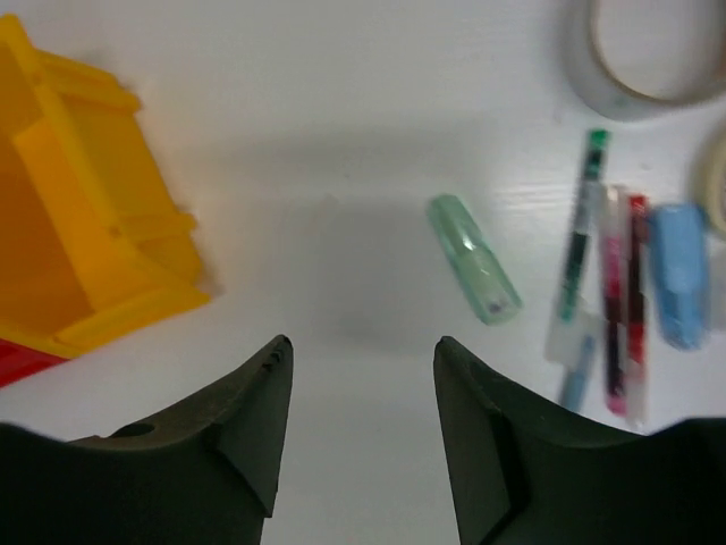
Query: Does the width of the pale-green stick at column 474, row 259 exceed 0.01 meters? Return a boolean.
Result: true
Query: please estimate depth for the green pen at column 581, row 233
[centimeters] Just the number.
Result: 26.0
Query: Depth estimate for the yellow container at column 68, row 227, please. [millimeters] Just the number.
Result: 330
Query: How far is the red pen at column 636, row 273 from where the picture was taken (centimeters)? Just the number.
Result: 25.7
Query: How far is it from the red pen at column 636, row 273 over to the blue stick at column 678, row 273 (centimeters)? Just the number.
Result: 2.0
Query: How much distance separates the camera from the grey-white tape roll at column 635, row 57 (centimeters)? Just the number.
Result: 24.0
